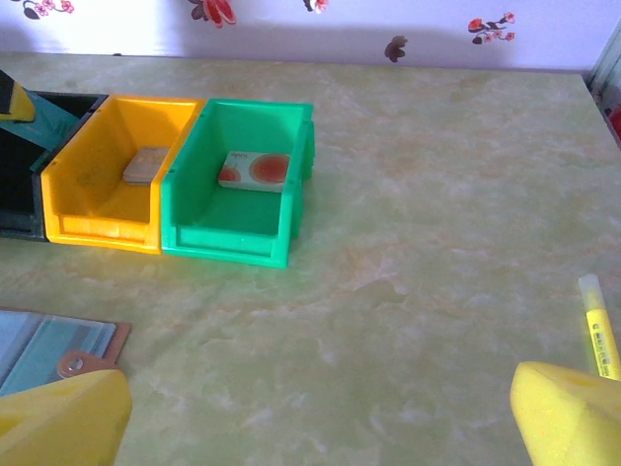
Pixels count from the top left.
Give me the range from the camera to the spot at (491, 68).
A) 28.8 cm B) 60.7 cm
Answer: B
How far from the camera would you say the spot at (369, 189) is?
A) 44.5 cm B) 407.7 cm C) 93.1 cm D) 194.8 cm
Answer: A
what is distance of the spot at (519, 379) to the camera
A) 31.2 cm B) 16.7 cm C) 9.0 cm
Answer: C
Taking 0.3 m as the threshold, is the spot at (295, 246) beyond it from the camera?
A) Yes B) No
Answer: A
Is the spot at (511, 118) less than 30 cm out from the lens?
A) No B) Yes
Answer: A
